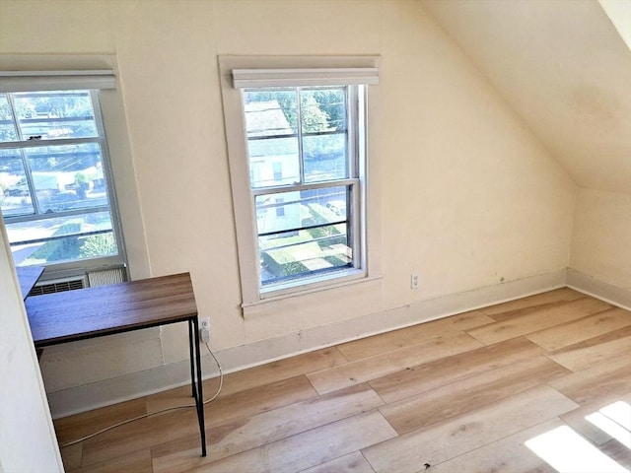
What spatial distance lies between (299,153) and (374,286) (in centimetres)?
107

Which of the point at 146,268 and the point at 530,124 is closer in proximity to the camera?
the point at 146,268

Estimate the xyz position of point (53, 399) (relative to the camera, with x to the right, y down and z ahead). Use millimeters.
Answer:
(-1433, 893, 2395)

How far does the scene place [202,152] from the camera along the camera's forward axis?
241 centimetres

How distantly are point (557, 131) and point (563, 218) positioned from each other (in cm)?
93

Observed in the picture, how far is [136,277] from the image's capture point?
7.85 ft

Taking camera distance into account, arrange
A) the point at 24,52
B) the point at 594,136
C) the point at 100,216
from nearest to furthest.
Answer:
the point at 24,52, the point at 100,216, the point at 594,136

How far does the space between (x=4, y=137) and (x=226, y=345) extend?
1.62m

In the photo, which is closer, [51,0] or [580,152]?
[51,0]

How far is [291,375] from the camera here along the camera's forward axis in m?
2.71

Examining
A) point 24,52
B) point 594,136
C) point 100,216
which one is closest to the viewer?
point 24,52

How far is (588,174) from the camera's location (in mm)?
3406

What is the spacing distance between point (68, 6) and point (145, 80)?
436 mm

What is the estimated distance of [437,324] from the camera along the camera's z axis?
328cm

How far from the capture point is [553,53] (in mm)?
2465

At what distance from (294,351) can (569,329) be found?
1.96m

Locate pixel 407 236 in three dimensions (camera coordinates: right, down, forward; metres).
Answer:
(0.65, 0.00, 3.10)

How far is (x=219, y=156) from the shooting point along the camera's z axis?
245 centimetres

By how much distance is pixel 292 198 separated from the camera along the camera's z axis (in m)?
2.78

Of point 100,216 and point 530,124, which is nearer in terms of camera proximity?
point 100,216

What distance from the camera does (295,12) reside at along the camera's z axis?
8.00 ft

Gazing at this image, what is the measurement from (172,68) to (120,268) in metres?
1.10

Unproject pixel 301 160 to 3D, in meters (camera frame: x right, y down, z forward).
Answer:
(-0.09, -0.48, 2.73)
